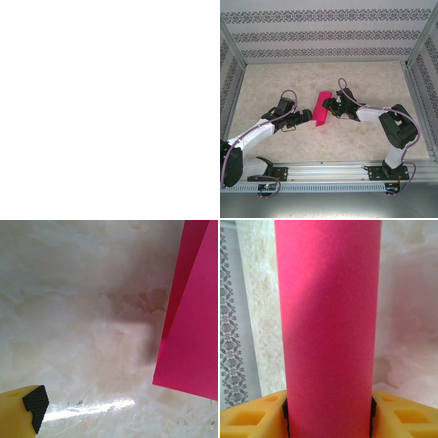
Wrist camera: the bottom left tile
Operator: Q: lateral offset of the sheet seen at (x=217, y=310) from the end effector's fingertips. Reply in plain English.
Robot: 2.4 inches to the right.
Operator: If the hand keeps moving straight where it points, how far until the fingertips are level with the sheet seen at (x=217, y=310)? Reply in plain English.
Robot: 2.2 inches forward.
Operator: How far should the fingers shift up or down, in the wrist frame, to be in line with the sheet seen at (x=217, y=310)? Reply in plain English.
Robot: Should be 1.1 inches up.
